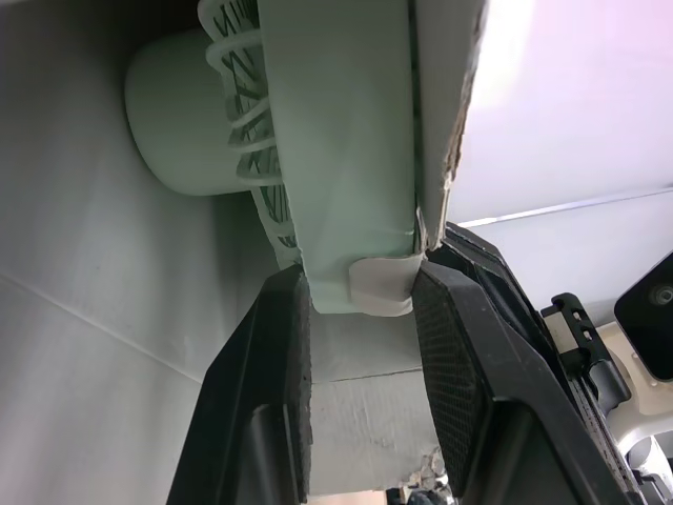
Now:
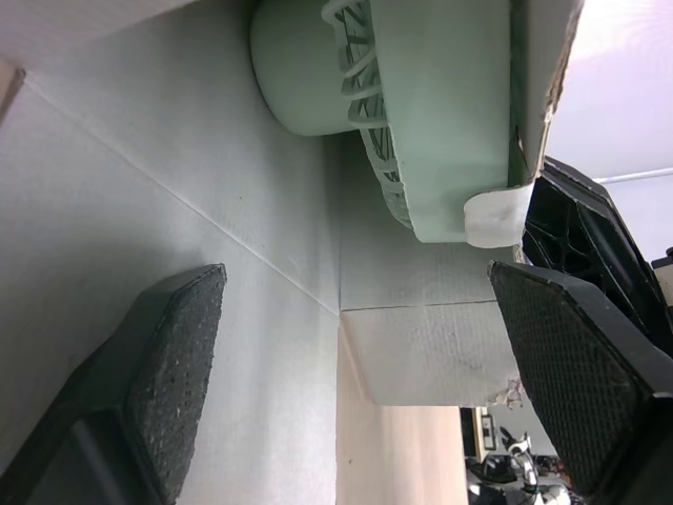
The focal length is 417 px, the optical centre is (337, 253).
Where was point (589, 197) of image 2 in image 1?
[484, 257]
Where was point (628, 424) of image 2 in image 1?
on the gripper
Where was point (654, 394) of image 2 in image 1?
on the gripper
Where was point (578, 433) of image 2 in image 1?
on the gripper
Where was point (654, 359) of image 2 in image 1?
on the gripper
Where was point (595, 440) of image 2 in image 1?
on the gripper
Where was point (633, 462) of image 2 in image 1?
on the gripper
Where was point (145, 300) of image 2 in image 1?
on the gripper
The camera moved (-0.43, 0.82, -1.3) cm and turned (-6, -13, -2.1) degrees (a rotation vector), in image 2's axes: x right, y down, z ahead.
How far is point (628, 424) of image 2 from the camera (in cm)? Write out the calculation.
Same point in image 1: it moves with the camera, so can't triangulate
Estimated depth ≈ 5.7 cm
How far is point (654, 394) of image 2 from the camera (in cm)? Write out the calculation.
Same point in image 1: it moves with the camera, so can't triangulate
Estimated depth ≈ 5.5 cm
